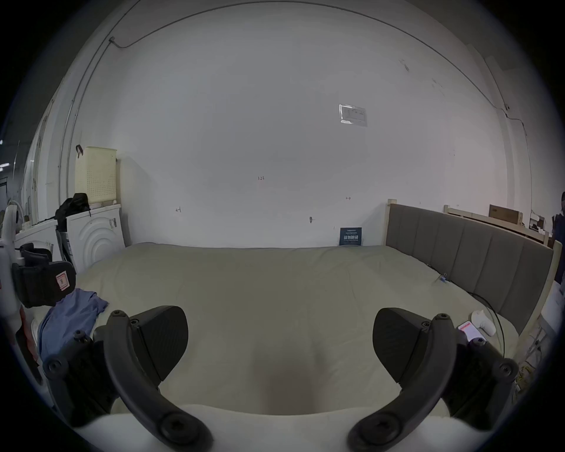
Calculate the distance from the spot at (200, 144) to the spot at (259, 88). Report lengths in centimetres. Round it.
Around 59 cm.

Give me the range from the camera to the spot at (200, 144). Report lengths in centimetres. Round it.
Around 100 cm.

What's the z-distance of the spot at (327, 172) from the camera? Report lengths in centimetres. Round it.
Around 108 cm.

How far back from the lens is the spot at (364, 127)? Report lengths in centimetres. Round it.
Around 101 cm.

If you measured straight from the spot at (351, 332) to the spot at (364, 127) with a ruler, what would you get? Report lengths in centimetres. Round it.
Around 128 cm.

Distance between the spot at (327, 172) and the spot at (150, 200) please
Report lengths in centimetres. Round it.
Around 138 cm.

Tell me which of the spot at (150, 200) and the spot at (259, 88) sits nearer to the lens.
The spot at (259, 88).

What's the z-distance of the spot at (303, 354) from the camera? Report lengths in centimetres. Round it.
Around 32 cm.

